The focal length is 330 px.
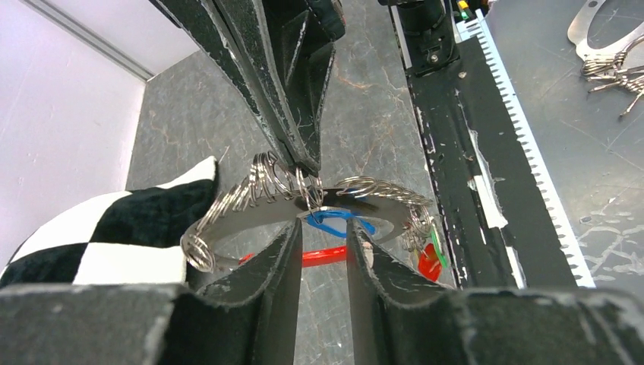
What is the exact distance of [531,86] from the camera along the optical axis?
1.400ft

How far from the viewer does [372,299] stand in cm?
6.4

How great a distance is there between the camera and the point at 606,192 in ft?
1.146

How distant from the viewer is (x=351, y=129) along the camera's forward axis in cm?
54.0

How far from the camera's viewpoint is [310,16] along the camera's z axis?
6.34 inches

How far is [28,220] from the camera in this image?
641 mm

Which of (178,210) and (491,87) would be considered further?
(178,210)

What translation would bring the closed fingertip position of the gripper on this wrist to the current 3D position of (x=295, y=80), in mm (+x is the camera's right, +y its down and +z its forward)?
(-13, -66, 2)

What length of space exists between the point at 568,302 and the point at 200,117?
2.629 ft

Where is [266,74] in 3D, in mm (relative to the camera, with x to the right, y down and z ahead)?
(-24, -43, 128)

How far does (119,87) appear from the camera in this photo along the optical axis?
888 millimetres

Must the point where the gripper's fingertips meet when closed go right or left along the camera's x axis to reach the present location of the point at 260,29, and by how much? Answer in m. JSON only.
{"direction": "left", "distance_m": 0.024}

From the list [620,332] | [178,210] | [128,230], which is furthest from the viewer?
[178,210]

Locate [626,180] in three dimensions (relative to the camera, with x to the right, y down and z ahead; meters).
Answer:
(0.318, -0.003, 0.345)

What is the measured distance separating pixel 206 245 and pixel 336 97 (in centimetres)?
46.8

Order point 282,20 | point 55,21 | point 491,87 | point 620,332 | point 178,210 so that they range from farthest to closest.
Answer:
1. point 55,21
2. point 178,210
3. point 491,87
4. point 282,20
5. point 620,332

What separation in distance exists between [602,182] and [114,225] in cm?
66.2

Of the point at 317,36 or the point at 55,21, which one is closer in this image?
the point at 317,36

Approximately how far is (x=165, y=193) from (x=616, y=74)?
667 millimetres

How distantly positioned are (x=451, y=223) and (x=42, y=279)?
580mm

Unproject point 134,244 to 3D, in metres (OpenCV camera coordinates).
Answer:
(-0.301, 0.094, 0.506)

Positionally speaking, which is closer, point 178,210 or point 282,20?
point 282,20

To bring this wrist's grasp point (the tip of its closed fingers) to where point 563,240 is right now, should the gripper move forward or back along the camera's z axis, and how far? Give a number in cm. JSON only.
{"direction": "forward", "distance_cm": 20.4}

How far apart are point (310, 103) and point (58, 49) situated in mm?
921

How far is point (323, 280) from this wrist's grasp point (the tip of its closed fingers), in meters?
0.342

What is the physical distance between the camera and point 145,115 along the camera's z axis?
2.878 feet

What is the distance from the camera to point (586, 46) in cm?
40.8
